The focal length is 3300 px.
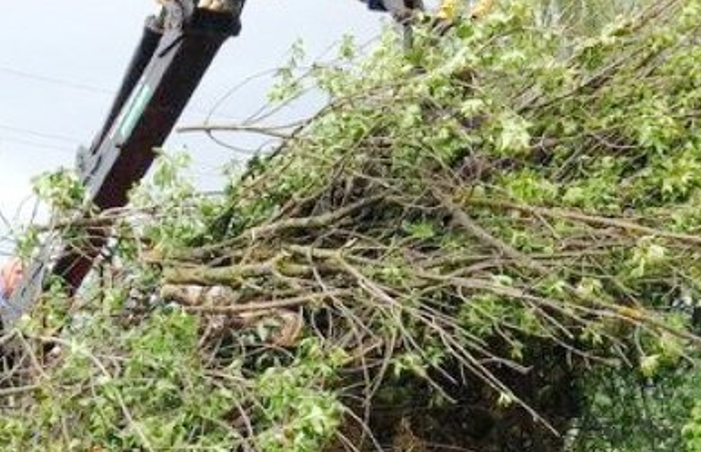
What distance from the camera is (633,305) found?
1164 cm

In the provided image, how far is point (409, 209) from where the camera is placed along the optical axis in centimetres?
1211

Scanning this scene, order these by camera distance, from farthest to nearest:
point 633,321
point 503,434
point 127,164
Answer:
point 127,164
point 503,434
point 633,321

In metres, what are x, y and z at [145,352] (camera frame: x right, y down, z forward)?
(-0.69, 0.43, 11.17)

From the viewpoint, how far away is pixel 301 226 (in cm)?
1216

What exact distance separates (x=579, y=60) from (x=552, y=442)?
1849 mm

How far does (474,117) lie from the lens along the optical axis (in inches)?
476

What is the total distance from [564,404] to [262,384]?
2826mm

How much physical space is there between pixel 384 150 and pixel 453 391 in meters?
1.13

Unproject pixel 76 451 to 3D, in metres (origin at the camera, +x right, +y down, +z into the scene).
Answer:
(-0.94, 0.77, 11.33)

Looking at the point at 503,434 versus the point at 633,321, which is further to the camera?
the point at 503,434

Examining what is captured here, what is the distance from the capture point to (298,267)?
39.0 ft

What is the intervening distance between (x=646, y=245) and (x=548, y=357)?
1.69 m

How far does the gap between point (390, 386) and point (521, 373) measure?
2.47 ft

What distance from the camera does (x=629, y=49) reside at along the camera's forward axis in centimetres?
1283

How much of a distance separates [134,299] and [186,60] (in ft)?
12.9

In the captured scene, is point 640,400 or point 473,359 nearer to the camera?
point 473,359

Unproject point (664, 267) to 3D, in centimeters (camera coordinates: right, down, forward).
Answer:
(110, 14, 1152)

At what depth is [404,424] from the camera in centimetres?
1237

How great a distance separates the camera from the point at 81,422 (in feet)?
37.3

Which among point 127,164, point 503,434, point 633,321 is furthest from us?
point 127,164

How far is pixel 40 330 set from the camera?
12.0 m

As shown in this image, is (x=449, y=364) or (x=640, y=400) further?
(x=640, y=400)
